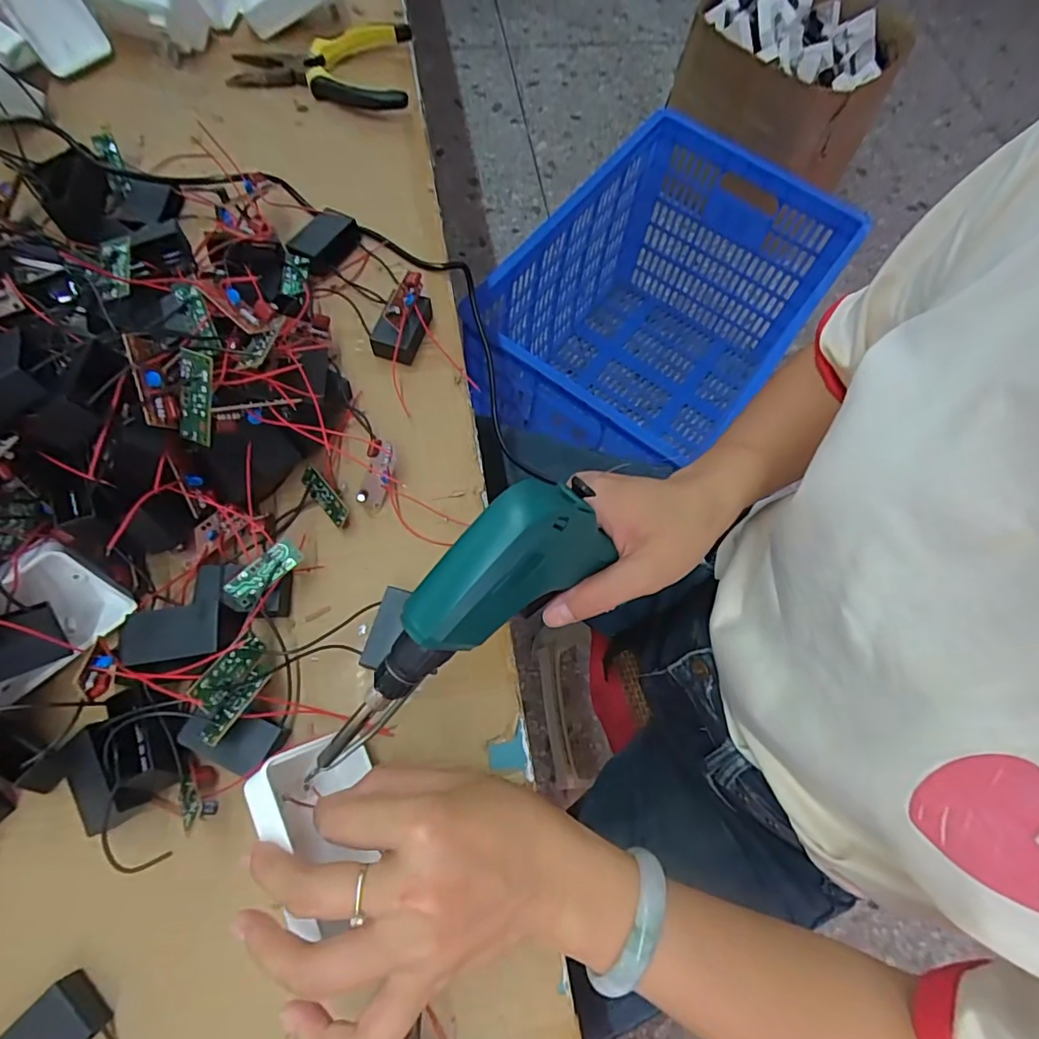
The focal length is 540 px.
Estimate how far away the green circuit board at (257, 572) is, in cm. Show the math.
Edge pixels: (229, 607), (293, 544)
Real size across the line of sight: about 5.1 cm
Size in the image = sqrt((293 - 229)^2 + (607 - 544)^2) = 90 px
Distance = focal length * real size / size in the image = 540 * 5.1 / 90 = 30.6 cm
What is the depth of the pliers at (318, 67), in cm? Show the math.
Edge pixels: (226, 81), (411, 30)
Real size across the line of sight: about 17.0 cm
Size in the image = sqrt((411 - 226)^2 + (81 - 30)^2) = 192 px
Distance = focal length * real size / size in the image = 540 * 17.0 / 192 = 47.8 cm
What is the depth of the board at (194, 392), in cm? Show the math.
Edge pixels: (196, 350), (196, 445)
Real size across the line of sight: about 4.7 cm
Size in the image = 445 - 350 = 95 px
Distance = focal length * real size / size in the image = 540 * 4.7 / 95 = 26.7 cm
